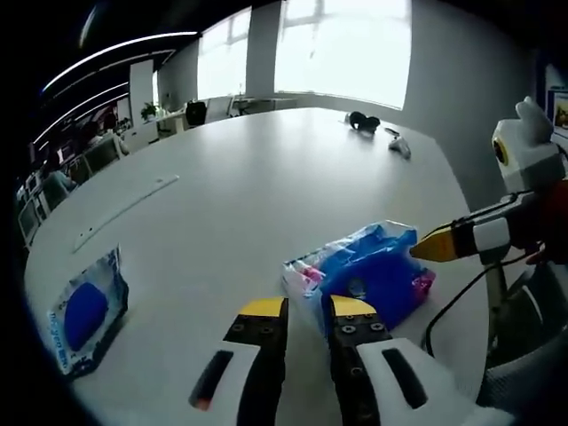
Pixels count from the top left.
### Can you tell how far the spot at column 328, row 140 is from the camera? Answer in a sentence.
The depth is 562mm.

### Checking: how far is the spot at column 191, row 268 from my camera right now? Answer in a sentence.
The spot at column 191, row 268 sits about 170mm away.

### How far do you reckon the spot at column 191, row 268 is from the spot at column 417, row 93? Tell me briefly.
Around 2198mm, point to point.

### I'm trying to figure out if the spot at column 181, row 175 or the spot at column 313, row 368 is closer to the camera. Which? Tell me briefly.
The spot at column 313, row 368, I think.

